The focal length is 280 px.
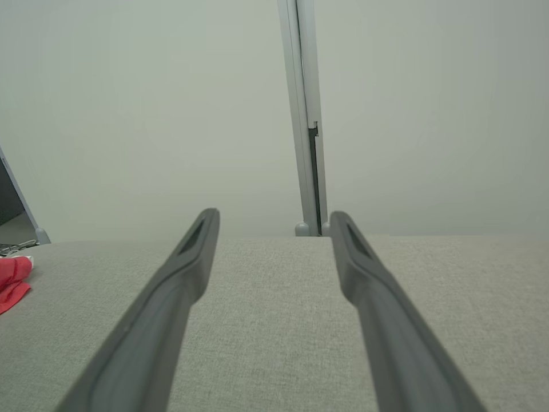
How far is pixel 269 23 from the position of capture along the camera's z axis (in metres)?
0.57

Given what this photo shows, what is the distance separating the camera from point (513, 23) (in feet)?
1.55

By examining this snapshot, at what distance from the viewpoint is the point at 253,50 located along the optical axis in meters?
0.60

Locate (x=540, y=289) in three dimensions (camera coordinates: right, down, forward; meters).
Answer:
(0.276, 0.087, 0.277)

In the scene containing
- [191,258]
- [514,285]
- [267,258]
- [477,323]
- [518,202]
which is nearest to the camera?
[191,258]

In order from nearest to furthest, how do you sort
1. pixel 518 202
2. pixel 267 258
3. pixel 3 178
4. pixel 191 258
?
pixel 191 258, pixel 267 258, pixel 518 202, pixel 3 178

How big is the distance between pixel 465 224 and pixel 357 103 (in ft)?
1.25

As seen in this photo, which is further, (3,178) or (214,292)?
(3,178)

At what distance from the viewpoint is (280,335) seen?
0.27 m

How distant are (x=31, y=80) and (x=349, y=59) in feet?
2.79

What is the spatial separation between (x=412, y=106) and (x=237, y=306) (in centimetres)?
52.6

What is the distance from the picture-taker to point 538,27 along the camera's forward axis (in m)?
0.47

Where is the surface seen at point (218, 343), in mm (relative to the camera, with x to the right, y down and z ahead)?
(-53, 131, 266)

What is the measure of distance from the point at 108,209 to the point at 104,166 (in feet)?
0.48

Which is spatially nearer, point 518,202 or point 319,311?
point 319,311

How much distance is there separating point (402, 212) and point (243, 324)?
1.724 ft

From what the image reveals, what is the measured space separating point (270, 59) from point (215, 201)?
1.247ft

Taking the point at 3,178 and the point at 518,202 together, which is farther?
the point at 3,178

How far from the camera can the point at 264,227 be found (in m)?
0.78

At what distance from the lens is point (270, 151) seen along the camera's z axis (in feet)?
2.23

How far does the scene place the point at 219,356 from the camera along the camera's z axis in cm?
25.3

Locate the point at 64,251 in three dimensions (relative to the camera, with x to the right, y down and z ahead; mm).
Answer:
(-407, 88, 536)

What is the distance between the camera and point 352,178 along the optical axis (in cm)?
66.3
